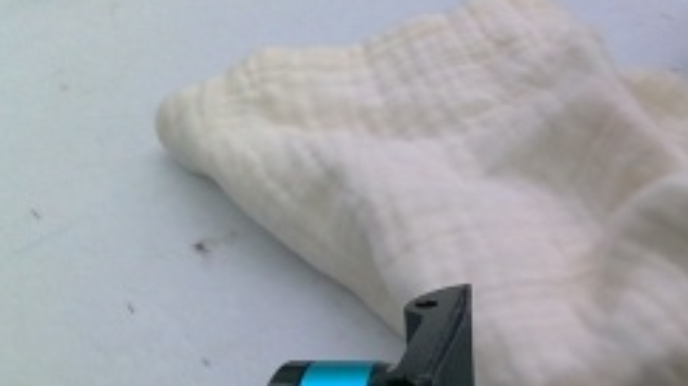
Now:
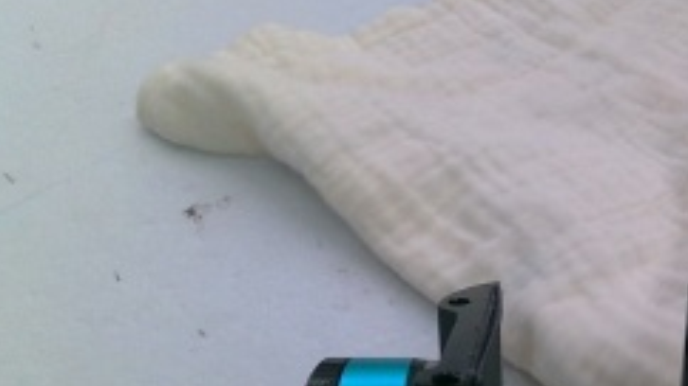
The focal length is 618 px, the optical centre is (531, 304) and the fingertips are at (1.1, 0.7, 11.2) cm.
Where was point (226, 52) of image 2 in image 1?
[221, 83]
